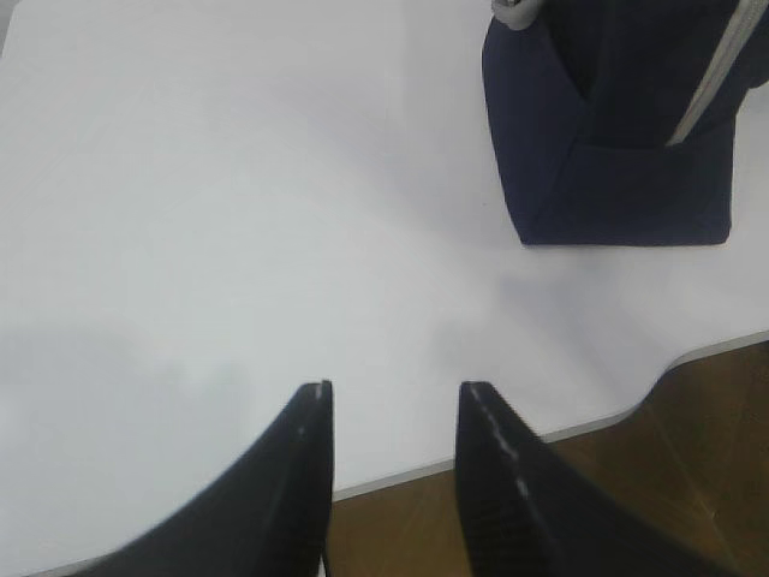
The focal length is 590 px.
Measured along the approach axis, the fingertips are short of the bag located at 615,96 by 9.0 inches.
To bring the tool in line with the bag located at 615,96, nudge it right.
